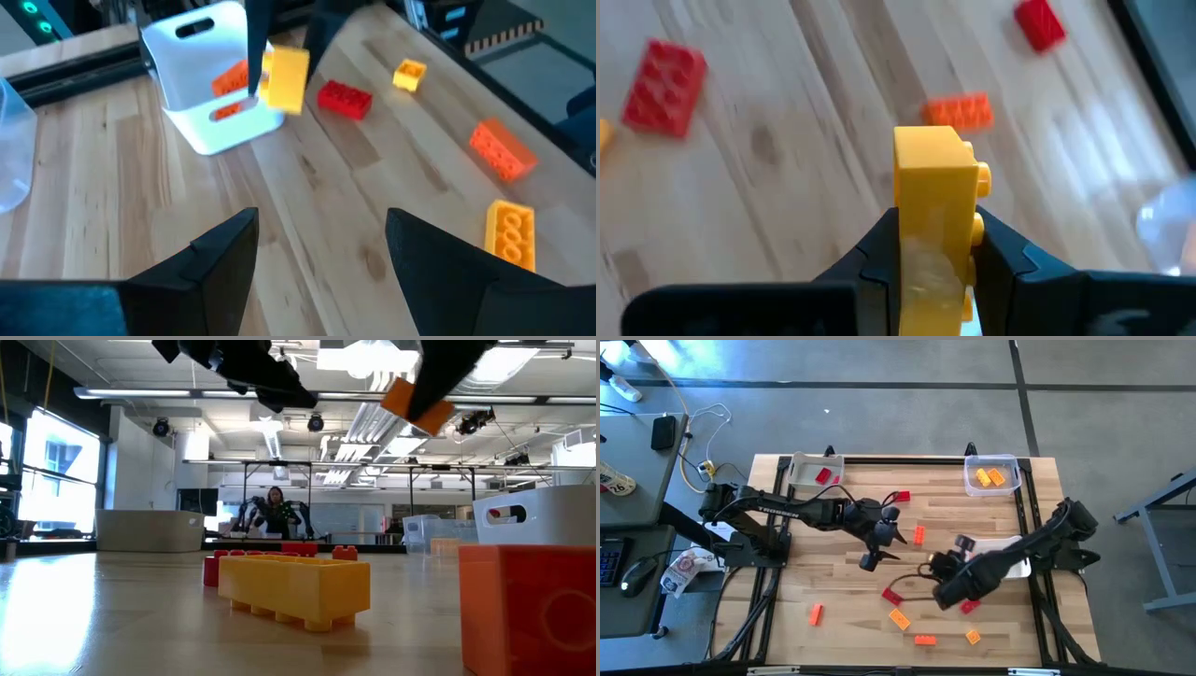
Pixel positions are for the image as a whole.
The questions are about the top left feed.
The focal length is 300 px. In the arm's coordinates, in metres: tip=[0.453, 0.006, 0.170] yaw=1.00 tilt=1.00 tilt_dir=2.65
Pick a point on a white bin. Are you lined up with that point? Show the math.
White bin: pixel (201, 130)
Spot straight below the gripper: (338, 323)
Gap right in the picture ~ -0.136 m
Gap up in the picture ~ 0.185 m
Picture right, in the arm's axes = (cos(yaw), sin(yaw)) = (cos(1.00), sin(1.00)) = (0.540, 0.841)
Picture up, in the arm's axes = (-sin(yaw), cos(yaw)) = (-0.841, 0.540)
Move = gap right * picture right + gap up * picture up = -0.136 * (0.540, 0.841) + 0.185 * (-0.841, 0.540) = (-0.229, -0.014) m
Target = tip + move = (0.453, 0.006) + (-0.229, -0.014) = (0.224, -0.008) m
Distance to move = sqrt((-0.229)**2 + (-0.014)**2) = 0.229 m
Lined up (within 0.02 m)? 0.229 >= 0.02, so no
